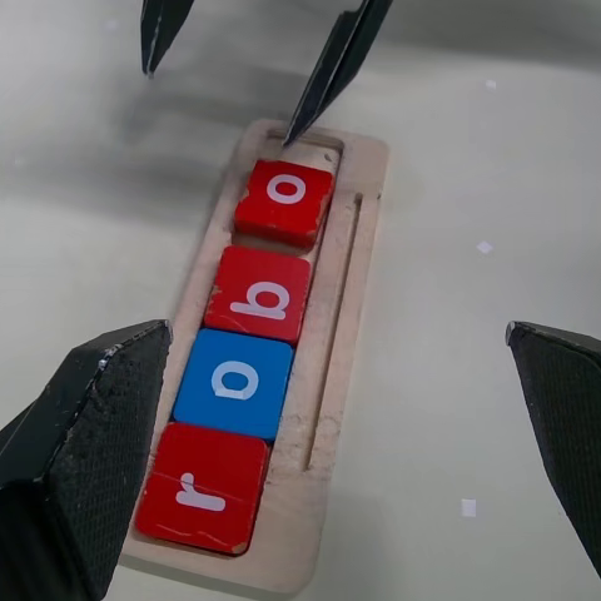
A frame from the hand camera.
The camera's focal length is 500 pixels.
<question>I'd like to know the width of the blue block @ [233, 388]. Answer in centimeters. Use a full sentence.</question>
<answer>The width across the blue block @ [233, 388] works out to 3 cm.</answer>
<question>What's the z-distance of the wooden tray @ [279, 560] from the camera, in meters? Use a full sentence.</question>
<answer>Seen from the camera, the wooden tray @ [279, 560] lies at a depth of 0.13 m.</answer>
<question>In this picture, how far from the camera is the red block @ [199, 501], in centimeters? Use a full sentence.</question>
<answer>The depth of the red block @ [199, 501] is 13 cm.</answer>
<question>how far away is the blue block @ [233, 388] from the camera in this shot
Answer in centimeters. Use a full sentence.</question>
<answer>Along the camera's viewing axis, the blue block @ [233, 388] is 15 cm out.</answer>
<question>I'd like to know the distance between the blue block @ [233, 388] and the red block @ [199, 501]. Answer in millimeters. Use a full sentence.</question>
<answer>From the blue block @ [233, 388] to the red block @ [199, 501] it is 33 mm.</answer>
